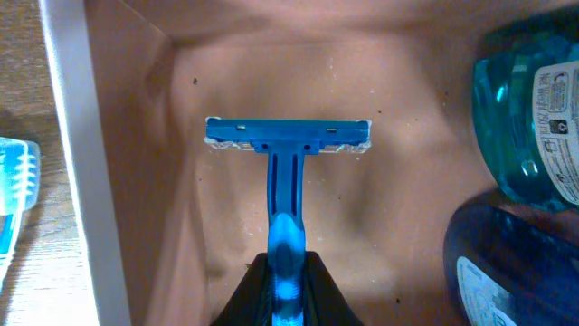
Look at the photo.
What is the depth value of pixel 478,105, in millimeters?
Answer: It's about 149 millimeters away.
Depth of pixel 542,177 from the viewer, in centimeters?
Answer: 12.6 centimeters.
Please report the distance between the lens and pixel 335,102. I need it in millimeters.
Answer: Depth: 155 millimeters.
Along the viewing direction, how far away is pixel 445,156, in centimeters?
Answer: Depth: 16.2 centimeters.
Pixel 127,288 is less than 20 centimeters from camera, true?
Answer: Yes.
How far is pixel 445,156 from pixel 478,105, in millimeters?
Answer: Approximately 30 millimeters.
